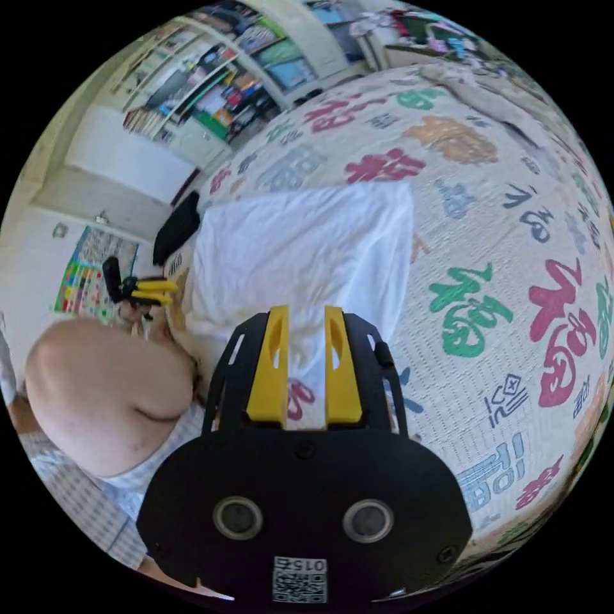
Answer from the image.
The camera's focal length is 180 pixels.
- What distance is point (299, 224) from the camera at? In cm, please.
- About 28.2 cm.
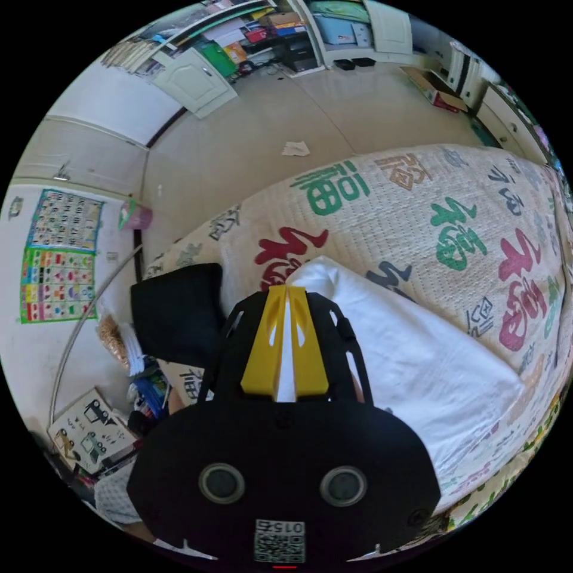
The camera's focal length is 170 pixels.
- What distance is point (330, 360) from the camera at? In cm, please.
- About 6.8 cm.
